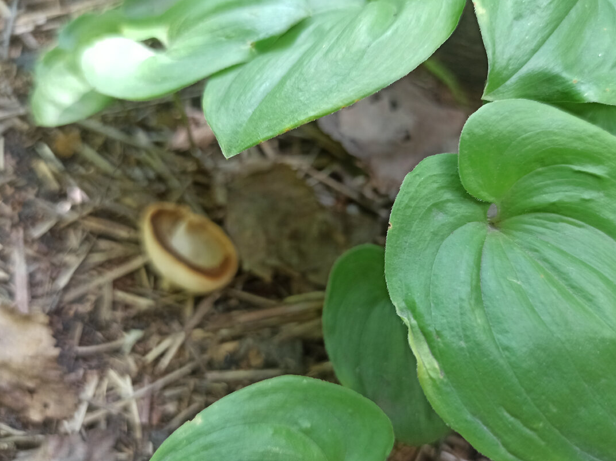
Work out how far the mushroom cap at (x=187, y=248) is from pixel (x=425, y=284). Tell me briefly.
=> Around 7.6 centimetres.
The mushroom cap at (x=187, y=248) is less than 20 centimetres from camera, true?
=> Yes.
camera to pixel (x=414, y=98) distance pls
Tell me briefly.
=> Approximately 18.8 centimetres.
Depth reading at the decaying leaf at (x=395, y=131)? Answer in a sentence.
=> It's roughly 18.1 centimetres from the lens.
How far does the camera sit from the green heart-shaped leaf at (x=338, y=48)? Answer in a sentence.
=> The camera is 10.8 centimetres from the green heart-shaped leaf at (x=338, y=48).
